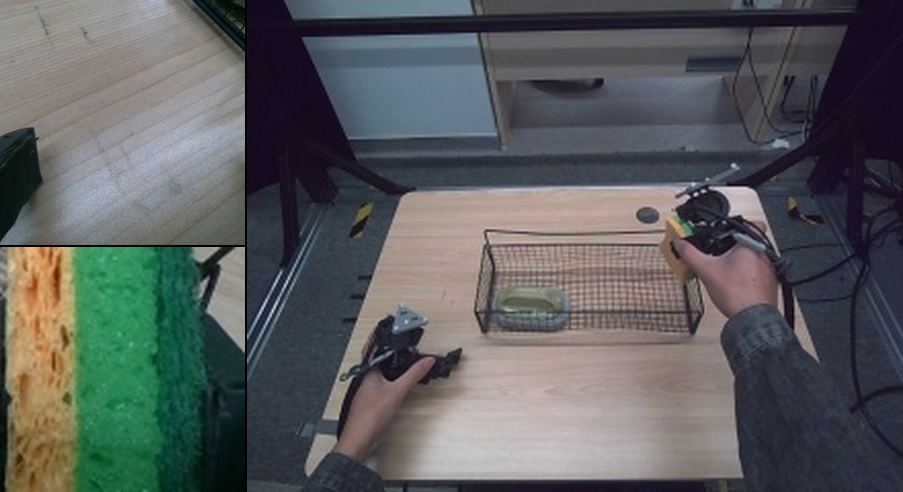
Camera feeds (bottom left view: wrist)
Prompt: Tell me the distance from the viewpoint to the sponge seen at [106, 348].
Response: It's 7.6 centimeters away.

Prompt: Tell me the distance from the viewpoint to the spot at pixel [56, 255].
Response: It's 7.7 centimeters away.

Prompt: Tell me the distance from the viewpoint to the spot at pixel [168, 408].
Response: It's 7.7 centimeters away.

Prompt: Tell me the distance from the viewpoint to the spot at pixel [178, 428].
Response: It's 7.7 centimeters away.

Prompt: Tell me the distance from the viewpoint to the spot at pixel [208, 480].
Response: It's 8.2 centimeters away.

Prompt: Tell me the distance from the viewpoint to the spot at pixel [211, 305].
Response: It's 32.0 centimeters away.

